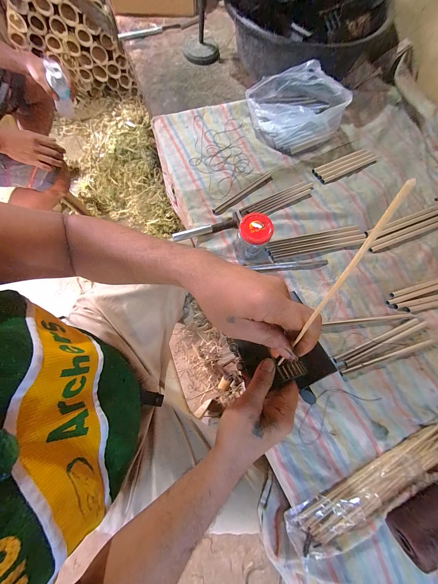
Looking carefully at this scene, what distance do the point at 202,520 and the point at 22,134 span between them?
955 mm

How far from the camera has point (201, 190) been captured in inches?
21.06

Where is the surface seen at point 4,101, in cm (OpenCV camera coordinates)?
(-72.9, -64.9, 73.6)

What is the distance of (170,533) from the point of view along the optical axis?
22.7 centimetres

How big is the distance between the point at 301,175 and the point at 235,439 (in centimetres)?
59.7

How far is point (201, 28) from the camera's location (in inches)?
27.49

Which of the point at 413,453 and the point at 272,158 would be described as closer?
the point at 413,453

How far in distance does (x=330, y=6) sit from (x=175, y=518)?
1024 mm

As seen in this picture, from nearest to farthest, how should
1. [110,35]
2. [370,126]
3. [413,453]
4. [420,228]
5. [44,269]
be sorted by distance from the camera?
[44,269] → [413,453] → [420,228] → [370,126] → [110,35]

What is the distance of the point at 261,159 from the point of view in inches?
22.56

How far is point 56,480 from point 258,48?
2.927 feet

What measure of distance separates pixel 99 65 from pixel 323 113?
1268mm

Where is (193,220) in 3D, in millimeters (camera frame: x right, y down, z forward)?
(-61, -172, 516)

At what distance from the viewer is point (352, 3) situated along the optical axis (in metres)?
0.518

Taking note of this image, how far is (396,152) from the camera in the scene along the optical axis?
0.582 m

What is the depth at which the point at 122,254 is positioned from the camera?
258 mm

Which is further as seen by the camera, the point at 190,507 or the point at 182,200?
the point at 182,200

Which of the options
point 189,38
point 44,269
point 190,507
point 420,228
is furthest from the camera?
point 189,38

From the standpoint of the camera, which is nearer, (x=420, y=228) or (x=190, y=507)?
(x=190, y=507)

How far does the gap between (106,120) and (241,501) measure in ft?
5.165

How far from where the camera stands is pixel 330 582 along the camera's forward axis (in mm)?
334

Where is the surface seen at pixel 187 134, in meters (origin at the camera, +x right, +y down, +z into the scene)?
(-0.086, -0.424, 0.581)

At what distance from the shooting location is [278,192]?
0.538 metres
